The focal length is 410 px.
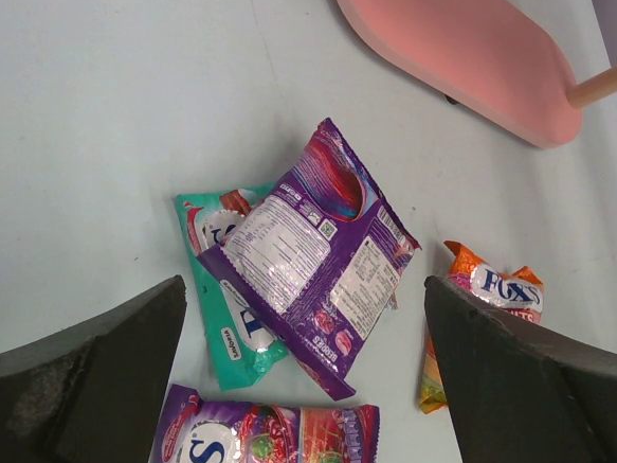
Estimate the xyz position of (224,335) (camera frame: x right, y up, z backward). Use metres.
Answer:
(-0.054, -0.068, -0.269)

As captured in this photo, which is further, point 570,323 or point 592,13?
point 592,13

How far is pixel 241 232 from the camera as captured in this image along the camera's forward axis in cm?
25.8

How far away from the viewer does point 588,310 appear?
0.51 metres

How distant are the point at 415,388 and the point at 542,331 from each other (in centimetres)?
28.8

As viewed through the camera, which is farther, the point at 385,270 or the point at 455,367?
the point at 385,270

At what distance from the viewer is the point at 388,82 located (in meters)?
0.42

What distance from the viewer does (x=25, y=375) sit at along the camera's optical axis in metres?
0.07

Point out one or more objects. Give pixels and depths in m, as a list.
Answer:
- purple bag (309, 259): 0.269 m
- orange-red bag (506, 286): 0.389 m
- purple-magenta bag (267, 449): 0.248 m

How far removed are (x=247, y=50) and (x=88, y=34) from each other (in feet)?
0.39

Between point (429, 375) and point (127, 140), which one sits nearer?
point (127, 140)

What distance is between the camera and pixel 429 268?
15.44 inches

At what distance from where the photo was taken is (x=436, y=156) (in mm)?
433

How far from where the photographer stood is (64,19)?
279 mm

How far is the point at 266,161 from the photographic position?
0.33m

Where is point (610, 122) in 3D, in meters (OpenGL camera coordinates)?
(0.482, 0.174, -0.657)

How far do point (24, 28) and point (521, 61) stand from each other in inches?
20.21

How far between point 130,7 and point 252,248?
0.21 m
